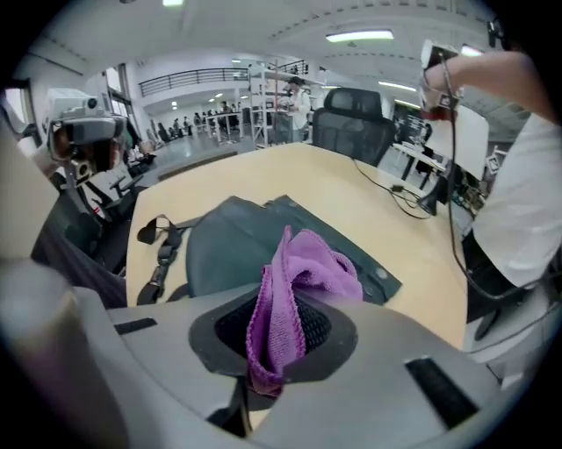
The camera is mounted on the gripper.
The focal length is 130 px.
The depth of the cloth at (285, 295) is 8.2 cm.
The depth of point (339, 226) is 28.7 cm.
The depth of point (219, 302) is 7.0 cm.
